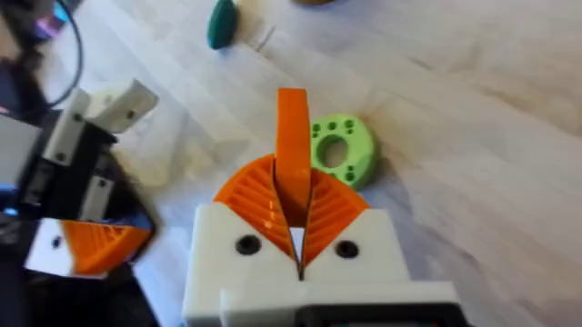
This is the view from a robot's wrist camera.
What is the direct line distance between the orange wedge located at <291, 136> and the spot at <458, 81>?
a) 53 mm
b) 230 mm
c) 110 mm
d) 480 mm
b
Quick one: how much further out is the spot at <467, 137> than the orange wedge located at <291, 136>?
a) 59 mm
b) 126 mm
b
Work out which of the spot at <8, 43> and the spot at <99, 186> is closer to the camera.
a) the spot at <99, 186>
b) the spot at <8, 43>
a
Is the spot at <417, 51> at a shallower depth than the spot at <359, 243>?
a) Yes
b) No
b
